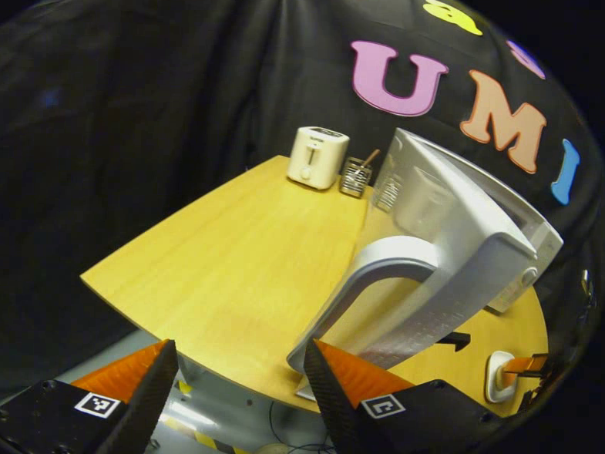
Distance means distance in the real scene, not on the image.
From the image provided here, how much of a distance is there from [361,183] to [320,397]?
634mm

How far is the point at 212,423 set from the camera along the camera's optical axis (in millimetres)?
569

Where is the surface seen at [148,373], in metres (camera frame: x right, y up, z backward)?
(-0.067, -0.078, -0.078)

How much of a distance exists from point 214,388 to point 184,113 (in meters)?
1.045

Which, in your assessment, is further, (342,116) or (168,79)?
(342,116)

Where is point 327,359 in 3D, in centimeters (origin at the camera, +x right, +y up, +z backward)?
(1.8, -8.0, -11.6)

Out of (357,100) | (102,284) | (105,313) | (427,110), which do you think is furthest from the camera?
(357,100)

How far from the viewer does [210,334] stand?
22.8cm

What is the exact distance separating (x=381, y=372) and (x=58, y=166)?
531 millimetres

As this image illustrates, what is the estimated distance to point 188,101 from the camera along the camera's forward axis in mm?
508

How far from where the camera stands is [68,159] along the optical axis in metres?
0.276

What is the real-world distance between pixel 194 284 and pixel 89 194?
13.20 inches

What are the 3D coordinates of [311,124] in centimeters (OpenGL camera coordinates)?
(5.0, 40.3, -79.6)

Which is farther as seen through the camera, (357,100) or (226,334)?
(357,100)

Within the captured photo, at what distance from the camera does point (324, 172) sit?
608mm

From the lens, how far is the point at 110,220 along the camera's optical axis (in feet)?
1.412

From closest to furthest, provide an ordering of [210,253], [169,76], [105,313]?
[210,253] → [169,76] → [105,313]

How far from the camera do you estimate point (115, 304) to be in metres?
0.210

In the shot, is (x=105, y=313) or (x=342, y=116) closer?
(x=105, y=313)

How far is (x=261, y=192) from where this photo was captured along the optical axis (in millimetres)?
549

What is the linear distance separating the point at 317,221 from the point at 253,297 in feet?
0.838

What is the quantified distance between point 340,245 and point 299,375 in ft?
0.922

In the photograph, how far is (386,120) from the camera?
0.712 meters
